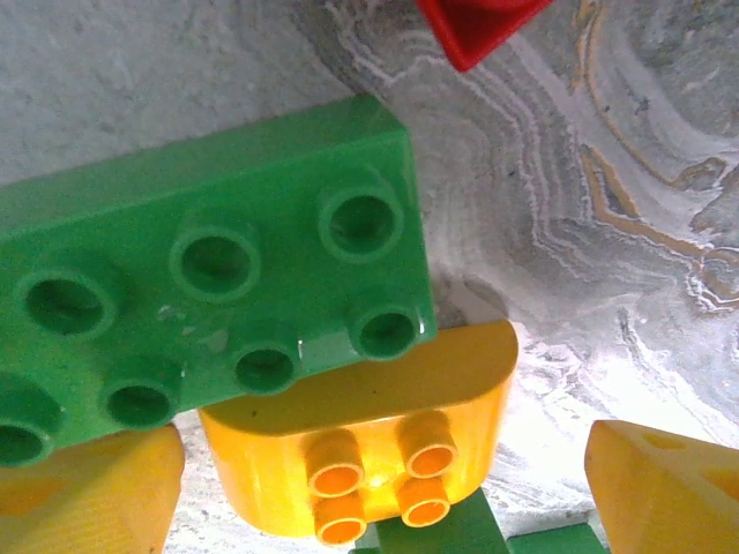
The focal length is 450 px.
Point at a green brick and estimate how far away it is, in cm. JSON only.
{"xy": [247, 260], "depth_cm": 5.1}
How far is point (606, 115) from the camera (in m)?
0.074
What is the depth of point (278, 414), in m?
0.074
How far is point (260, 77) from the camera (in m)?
0.060
